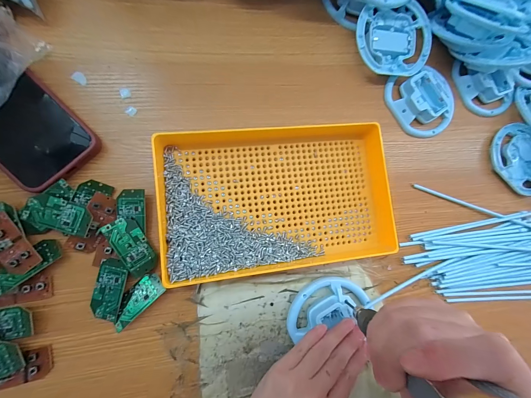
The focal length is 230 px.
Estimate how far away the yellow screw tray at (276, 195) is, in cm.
25.6
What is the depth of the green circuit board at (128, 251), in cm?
23.4
